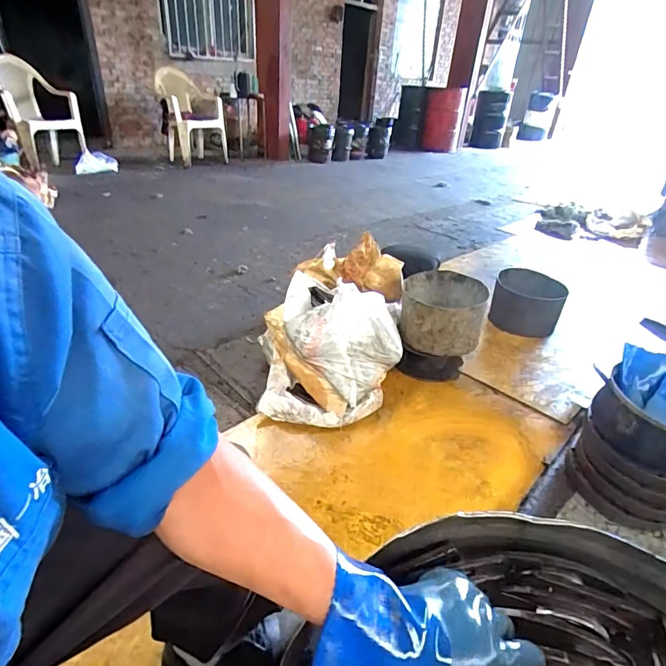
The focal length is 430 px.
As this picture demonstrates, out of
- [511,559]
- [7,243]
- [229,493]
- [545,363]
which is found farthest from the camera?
[545,363]

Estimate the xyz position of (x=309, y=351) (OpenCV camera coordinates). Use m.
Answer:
(-0.073, 0.057, 1.320)

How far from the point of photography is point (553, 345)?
1.682 meters

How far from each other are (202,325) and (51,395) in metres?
1.577

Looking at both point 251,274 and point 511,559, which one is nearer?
point 511,559

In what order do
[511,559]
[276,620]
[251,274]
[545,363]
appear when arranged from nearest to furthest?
[511,559]
[276,620]
[545,363]
[251,274]

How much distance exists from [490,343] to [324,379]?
76.8 cm

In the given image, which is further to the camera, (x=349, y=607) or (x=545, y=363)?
(x=545, y=363)

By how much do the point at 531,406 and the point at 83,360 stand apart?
1377 millimetres

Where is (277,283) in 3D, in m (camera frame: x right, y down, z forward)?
(-0.263, -0.235, 2.023)

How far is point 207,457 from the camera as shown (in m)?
0.353

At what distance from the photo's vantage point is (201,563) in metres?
0.370

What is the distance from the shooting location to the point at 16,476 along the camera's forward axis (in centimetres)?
24.1

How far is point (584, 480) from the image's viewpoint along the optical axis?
1.036 m

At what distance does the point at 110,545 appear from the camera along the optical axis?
402 millimetres

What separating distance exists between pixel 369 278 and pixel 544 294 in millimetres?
720

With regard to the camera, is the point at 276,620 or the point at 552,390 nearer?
the point at 276,620

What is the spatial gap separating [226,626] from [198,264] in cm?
190.8

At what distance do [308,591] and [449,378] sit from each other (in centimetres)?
123.0

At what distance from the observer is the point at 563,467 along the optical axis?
43.77 inches

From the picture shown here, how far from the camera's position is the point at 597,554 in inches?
21.10

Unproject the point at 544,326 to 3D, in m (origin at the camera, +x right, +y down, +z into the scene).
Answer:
(0.860, -0.027, 1.745)

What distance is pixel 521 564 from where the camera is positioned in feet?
1.753
